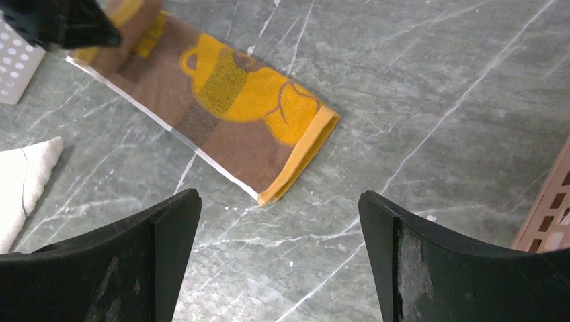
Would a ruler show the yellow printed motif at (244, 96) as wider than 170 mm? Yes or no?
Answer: no
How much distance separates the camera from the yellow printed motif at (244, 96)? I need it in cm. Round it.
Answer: I'd estimate 34 cm.
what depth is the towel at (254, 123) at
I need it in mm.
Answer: It's about 328 mm away.
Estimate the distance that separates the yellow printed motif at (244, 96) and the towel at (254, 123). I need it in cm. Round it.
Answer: About 4 cm.
